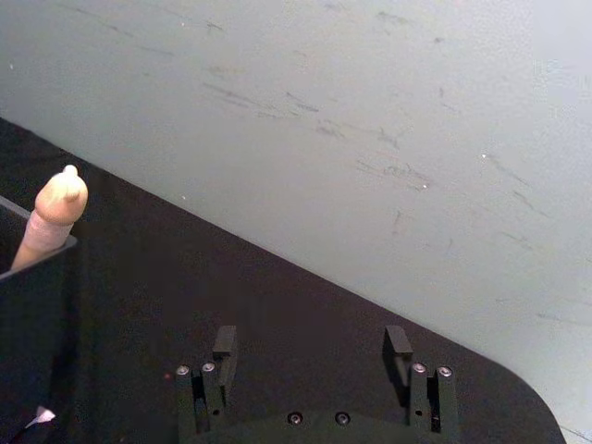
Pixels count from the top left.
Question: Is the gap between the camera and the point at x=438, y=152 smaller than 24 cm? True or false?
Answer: False

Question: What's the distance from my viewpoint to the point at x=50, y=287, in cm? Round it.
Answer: 16 cm

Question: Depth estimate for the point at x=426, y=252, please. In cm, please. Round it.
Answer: 41 cm

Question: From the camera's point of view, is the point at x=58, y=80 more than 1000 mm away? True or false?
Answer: False

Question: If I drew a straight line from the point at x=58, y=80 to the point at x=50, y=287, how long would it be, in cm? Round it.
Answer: 42 cm

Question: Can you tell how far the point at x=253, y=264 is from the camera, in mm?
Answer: 416 mm

